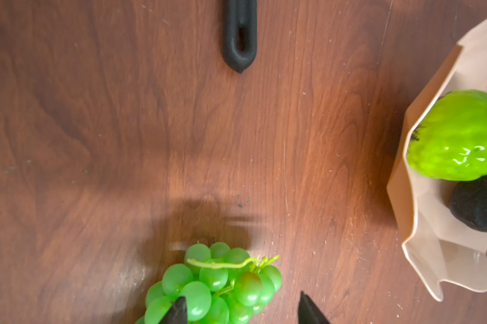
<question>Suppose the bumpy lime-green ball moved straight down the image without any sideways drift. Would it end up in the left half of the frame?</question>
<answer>No.</answer>
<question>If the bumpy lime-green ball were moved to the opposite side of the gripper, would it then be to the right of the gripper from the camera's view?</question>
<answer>No.</answer>
